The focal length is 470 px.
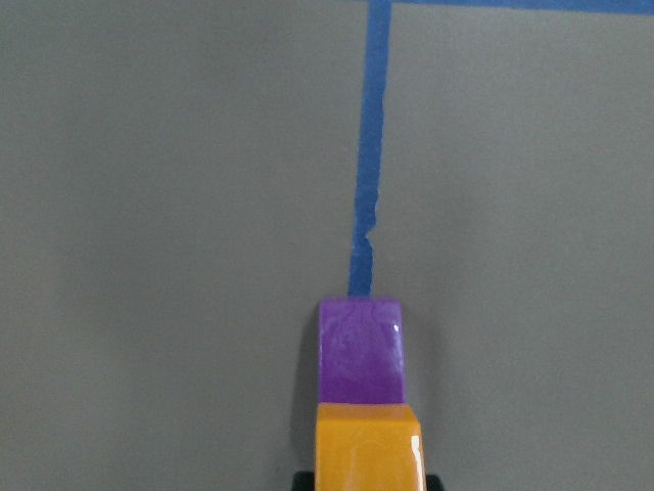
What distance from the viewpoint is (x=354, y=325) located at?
0.180 meters

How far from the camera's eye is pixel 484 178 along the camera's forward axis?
7.83 inches

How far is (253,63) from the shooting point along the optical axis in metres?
0.202

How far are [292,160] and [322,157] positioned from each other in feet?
0.042

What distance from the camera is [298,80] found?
201 mm

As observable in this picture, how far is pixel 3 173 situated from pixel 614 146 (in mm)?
262

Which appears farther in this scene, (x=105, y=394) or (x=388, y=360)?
(x=105, y=394)

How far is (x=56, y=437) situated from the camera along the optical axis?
0.203 meters

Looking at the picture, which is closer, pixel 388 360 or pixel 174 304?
pixel 388 360

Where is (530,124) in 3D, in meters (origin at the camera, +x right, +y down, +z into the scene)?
(0.085, -0.050, 0.198)

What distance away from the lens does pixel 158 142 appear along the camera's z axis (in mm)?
203

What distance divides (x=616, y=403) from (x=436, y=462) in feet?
0.260

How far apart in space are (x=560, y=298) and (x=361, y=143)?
0.106m

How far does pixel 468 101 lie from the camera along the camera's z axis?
199 mm

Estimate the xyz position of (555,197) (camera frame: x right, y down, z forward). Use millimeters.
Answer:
(95, -19, 198)

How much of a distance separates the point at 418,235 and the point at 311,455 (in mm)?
104

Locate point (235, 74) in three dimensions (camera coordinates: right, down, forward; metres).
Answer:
(-0.040, -0.072, 0.202)

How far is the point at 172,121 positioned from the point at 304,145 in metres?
0.058

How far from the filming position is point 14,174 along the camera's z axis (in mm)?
205

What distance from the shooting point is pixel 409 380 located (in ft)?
0.655
